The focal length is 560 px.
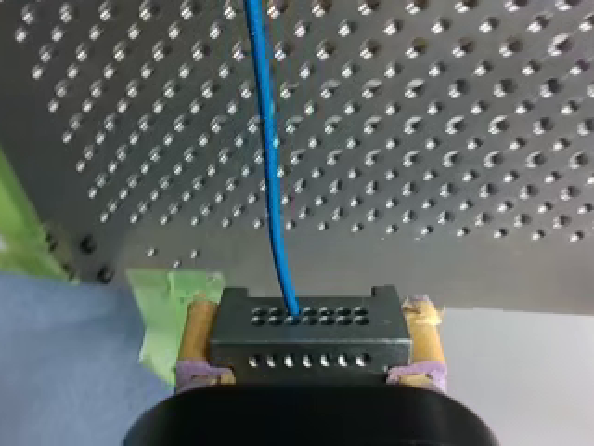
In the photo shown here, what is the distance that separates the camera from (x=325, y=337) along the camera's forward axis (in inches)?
4.28

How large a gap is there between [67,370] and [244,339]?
0.446 metres

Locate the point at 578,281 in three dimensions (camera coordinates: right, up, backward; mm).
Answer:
(165, -34, -326)

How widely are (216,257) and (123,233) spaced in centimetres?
6.1

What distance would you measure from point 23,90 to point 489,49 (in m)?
0.234

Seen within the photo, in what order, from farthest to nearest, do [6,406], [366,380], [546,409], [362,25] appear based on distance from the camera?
[6,406], [546,409], [362,25], [366,380]

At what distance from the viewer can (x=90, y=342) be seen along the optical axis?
474 mm

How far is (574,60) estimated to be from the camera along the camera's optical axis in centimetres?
24.3

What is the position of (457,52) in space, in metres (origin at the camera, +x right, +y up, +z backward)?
(0.071, 0.075, -0.250)

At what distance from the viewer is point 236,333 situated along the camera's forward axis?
0.110m

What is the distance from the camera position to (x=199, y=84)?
0.917 feet

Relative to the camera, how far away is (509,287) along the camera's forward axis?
13.34 inches

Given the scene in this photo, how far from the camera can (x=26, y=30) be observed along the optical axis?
274mm

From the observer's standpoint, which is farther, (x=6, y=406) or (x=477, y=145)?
(x=6, y=406)

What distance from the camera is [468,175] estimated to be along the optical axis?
0.295 m

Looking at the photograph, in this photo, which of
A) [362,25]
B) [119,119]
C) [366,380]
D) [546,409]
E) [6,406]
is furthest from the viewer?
[6,406]

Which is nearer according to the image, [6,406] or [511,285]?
[511,285]

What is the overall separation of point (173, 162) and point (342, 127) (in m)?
0.099

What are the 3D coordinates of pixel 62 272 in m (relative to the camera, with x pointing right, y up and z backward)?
(-0.166, -0.035, -0.398)

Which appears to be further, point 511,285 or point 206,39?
point 511,285

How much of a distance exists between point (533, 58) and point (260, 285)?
0.217m

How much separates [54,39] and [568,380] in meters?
0.397

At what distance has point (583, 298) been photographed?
1.095ft
